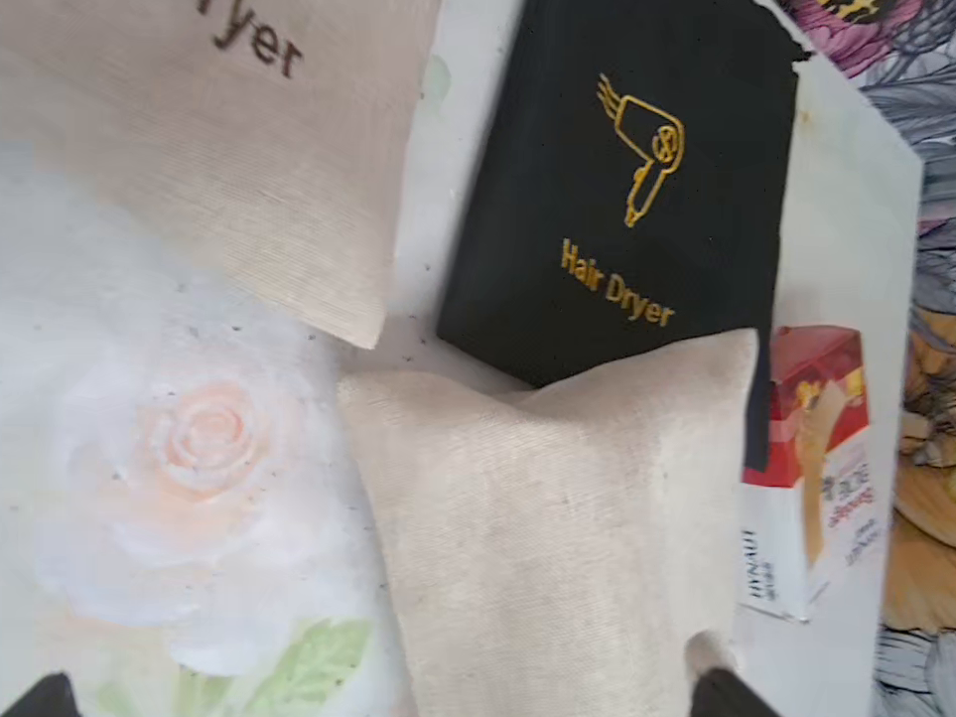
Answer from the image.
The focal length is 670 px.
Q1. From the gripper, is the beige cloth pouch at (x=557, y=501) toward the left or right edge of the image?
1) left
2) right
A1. 2

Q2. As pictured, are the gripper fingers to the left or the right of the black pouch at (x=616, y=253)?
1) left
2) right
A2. 1

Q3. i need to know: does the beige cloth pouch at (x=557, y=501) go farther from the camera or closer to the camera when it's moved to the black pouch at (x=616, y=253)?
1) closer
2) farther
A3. 2

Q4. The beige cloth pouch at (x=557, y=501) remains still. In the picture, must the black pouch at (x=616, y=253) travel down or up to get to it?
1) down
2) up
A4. 1

